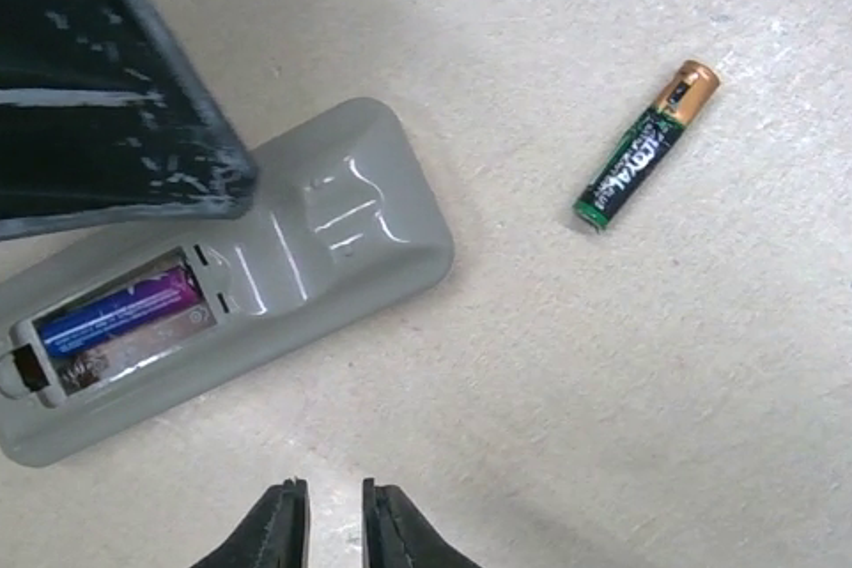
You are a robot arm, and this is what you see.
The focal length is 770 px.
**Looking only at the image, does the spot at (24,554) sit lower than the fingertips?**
Yes.

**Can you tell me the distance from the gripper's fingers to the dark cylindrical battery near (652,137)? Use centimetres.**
11.0 centimeters in a straight line.

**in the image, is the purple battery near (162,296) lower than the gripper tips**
No.

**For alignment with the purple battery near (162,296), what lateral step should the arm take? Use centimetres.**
Roughly 4.3 centimeters left for the purple battery near (162,296).

